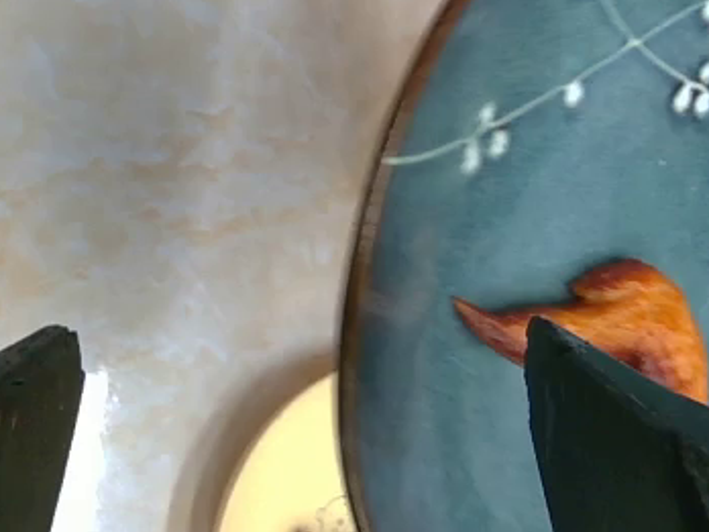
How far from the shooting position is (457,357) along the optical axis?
0.178 metres

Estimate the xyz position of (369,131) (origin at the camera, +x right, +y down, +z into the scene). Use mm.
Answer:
(9, -81, 481)

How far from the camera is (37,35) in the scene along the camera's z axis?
34.8cm

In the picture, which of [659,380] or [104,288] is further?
[104,288]

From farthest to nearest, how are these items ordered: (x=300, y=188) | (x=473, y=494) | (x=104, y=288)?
(x=300, y=188), (x=104, y=288), (x=473, y=494)

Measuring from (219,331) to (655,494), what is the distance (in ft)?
1.104

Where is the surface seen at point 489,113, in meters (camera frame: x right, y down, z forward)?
(0.029, -0.033, 0.173)

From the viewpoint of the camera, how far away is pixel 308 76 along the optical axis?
1.480 feet

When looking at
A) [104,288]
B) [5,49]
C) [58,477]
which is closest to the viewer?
[58,477]

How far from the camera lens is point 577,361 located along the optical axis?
122 mm

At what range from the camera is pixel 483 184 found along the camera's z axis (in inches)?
7.00

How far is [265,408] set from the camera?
436mm

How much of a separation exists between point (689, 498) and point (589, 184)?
0.132 meters

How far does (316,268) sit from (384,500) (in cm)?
29.7

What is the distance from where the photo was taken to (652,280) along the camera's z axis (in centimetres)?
21.8

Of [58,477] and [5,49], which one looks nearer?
[58,477]

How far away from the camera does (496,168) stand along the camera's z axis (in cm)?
18.0

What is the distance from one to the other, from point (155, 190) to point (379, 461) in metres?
0.261

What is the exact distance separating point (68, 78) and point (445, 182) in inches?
10.03

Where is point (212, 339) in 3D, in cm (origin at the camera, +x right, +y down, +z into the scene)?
(-7.4, 3.8, 41.3)

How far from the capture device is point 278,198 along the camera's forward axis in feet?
1.439

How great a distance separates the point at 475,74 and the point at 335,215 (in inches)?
11.95

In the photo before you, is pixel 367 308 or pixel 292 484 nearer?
pixel 367 308
